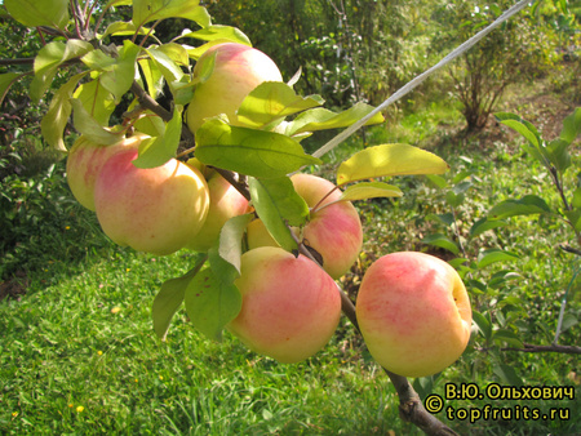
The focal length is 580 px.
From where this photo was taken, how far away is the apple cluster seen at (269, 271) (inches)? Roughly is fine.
15 in.

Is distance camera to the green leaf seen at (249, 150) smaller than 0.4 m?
Yes.

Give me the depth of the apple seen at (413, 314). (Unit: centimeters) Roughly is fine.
37 cm.

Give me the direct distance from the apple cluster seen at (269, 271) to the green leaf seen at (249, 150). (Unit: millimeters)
80 mm.

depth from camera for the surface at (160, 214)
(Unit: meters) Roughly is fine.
0.36 m.

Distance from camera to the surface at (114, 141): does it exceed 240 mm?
Yes.

